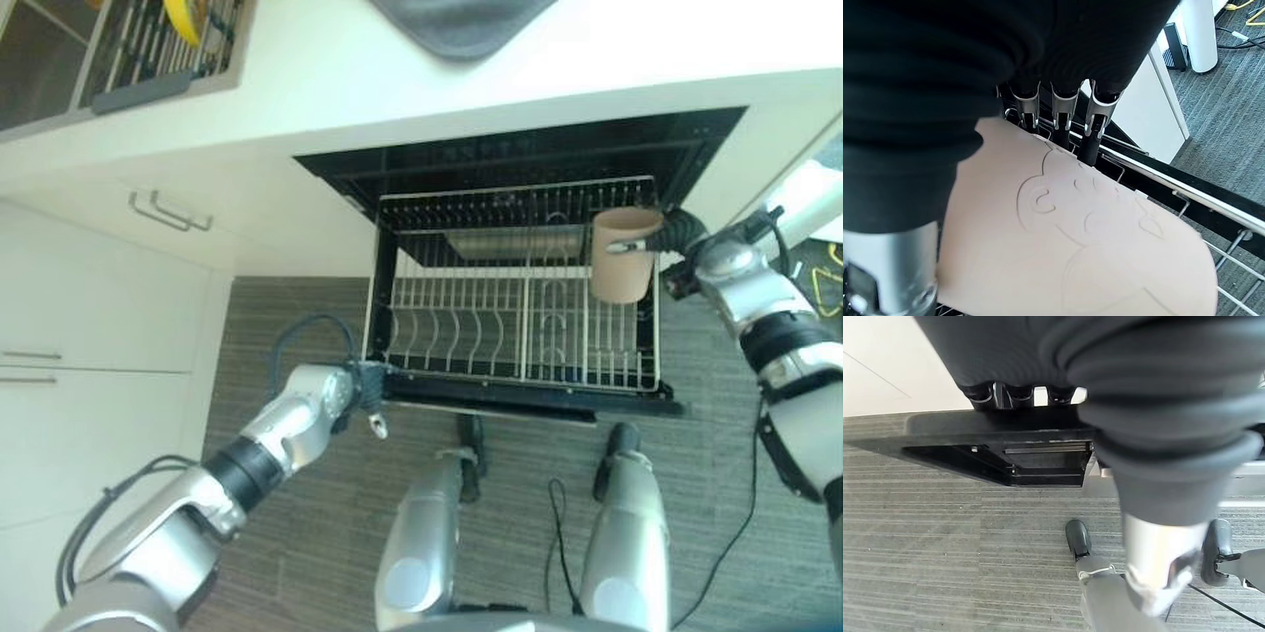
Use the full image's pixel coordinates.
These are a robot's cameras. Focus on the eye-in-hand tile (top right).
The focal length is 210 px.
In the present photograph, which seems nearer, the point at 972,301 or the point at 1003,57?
the point at 1003,57

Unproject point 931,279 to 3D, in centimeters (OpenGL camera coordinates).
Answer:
(-3.8, -3.7, -7.0)

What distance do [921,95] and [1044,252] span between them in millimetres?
69

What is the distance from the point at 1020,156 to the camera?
0.09 meters

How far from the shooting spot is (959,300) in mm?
82

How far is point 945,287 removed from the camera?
8.0 cm

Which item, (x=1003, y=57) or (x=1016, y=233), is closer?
(x=1003, y=57)

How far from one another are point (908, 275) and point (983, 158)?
0.151ft

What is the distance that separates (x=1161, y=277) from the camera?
0.298 ft

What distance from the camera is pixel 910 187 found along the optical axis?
55 millimetres

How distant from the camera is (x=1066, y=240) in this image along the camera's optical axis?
0.290 ft

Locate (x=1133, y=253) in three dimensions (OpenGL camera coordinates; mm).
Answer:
(40, -38, -94)

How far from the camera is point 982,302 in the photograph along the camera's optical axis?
83mm

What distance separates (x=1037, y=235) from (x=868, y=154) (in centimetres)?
6.2

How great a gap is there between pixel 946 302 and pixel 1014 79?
95 millimetres

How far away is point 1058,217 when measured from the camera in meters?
0.09

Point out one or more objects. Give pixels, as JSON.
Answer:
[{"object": "cup", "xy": [1074, 250]}]

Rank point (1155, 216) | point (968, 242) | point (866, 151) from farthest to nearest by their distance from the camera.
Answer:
point (1155, 216)
point (968, 242)
point (866, 151)
